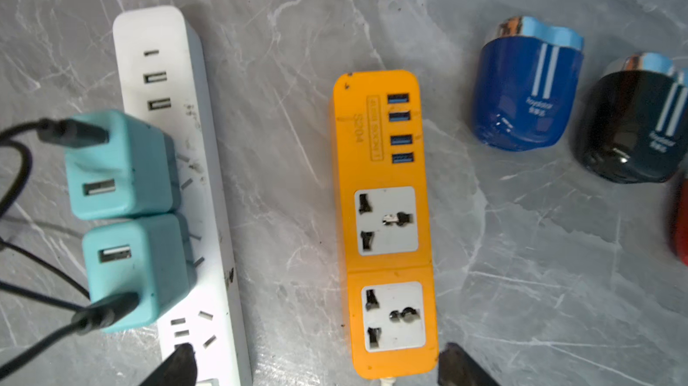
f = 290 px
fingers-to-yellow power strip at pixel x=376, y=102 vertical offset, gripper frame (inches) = 2.3 up
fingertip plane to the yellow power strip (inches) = 4.1
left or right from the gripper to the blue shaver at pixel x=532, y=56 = right
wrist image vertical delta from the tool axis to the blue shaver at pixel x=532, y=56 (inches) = 3.1 up
